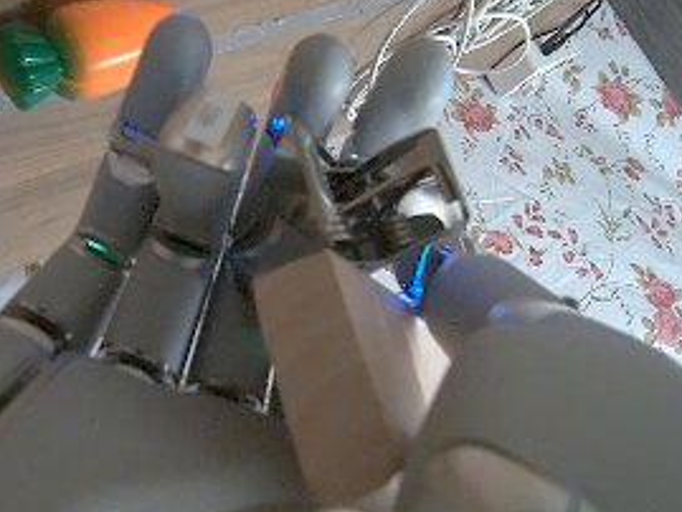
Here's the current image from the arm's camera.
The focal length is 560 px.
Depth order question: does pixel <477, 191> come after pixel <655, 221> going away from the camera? No
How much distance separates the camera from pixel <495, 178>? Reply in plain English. It's 85.5 centimetres away.
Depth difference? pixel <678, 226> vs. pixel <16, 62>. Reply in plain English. 79.8 centimetres farther.
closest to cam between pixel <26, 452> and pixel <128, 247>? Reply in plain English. It's pixel <26, 452>.
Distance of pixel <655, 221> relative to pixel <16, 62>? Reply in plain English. I get 99.1 centimetres.
